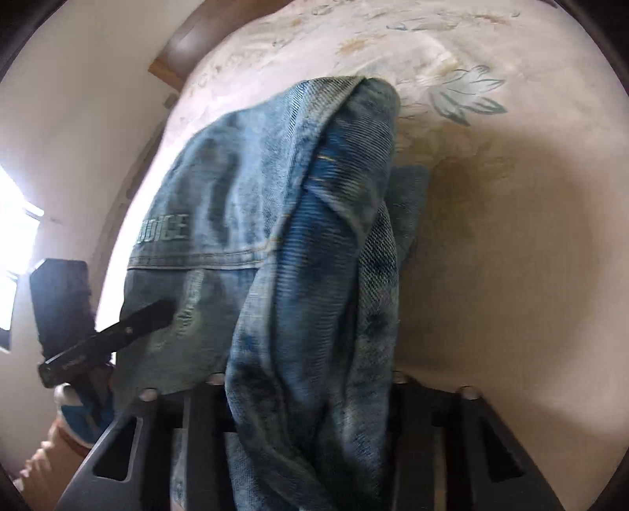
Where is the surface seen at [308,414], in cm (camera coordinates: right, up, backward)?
(-0.1, -5.0, -7.2)

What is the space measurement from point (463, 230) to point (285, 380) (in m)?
0.092

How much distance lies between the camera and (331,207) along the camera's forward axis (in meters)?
0.067

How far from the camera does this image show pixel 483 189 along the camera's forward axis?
0.285 ft

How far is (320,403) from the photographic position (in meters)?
0.073

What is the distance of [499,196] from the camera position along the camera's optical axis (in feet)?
0.266

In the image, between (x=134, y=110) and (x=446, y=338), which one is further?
(x=134, y=110)

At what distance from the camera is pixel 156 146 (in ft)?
4.716

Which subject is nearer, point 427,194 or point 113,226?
point 427,194

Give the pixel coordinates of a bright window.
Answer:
(15, 244)

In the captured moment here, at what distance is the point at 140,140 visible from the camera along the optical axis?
1.322m

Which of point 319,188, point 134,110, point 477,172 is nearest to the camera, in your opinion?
point 319,188

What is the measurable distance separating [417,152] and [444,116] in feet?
0.122

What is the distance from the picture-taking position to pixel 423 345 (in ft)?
0.281

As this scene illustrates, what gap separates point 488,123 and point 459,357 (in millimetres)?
125

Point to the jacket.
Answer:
[283, 219]

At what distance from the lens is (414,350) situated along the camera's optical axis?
0.087 meters

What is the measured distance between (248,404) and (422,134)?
15.9cm

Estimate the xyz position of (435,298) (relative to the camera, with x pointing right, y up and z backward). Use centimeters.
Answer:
(5.1, -1.2, -8.9)
